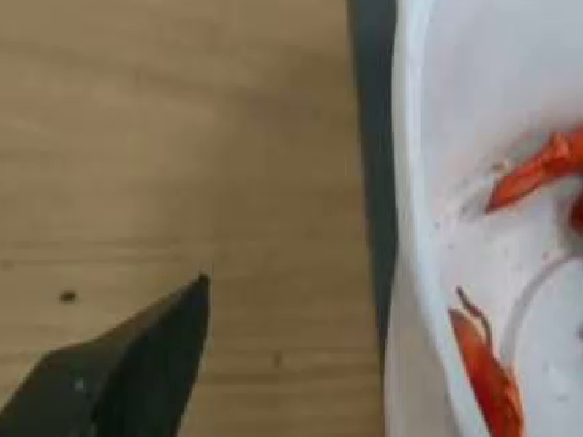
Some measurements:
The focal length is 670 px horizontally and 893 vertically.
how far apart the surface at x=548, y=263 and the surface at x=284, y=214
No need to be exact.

Going straight from the surface at x=548, y=263 to the surface at x=284, y=214 covers 4 inches.

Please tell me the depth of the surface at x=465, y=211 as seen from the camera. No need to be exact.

The photo places the surface at x=465, y=211 at a depth of 9 inches.

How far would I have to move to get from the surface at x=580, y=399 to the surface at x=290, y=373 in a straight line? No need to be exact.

The Euclidean distance from the surface at x=580, y=399 to the surface at x=290, y=373 measures 4 inches.

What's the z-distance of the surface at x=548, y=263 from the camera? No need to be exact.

The camera's distance to the surface at x=548, y=263 comes out to 9 inches.

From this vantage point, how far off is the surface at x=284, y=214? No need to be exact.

The photo places the surface at x=284, y=214 at a depth of 10 inches.

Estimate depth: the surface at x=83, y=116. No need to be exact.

From the lens, the surface at x=83, y=116 is about 10 inches away.

